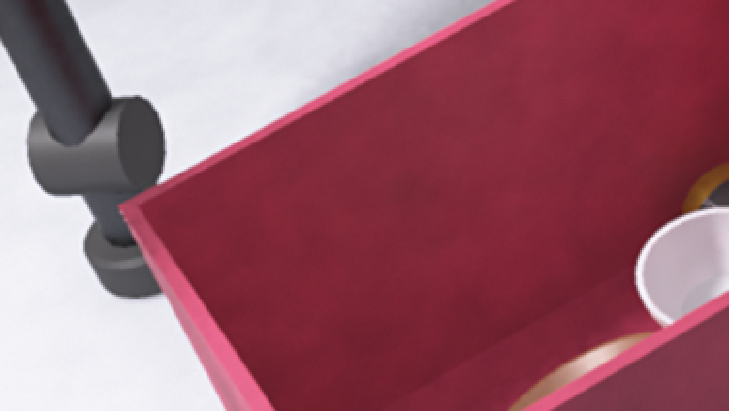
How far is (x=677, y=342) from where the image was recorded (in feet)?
2.937

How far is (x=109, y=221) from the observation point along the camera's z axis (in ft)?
4.527

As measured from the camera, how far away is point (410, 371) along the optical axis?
4.045 ft

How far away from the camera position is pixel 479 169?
3.873 ft

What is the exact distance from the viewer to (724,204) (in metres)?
1.199

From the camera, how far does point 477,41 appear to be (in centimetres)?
113.7

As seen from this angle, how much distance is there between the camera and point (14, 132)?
1.615 metres

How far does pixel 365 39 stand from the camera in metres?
1.559
